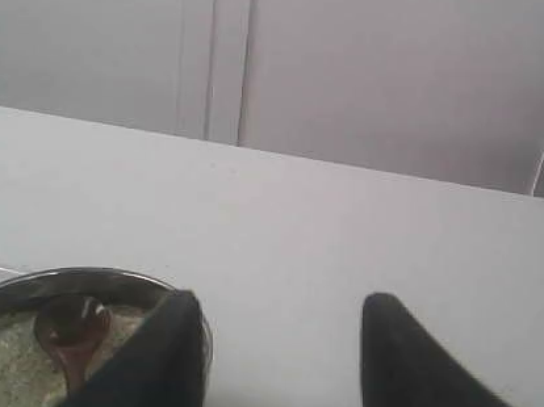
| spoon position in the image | 72,330 |
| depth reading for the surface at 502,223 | 67.6cm |
